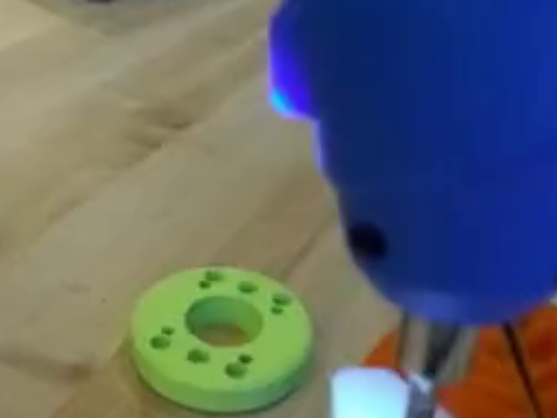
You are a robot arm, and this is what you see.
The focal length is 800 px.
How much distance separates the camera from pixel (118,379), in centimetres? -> 37.5 cm.
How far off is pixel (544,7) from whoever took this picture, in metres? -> 0.078 m.
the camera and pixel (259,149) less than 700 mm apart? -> Yes.
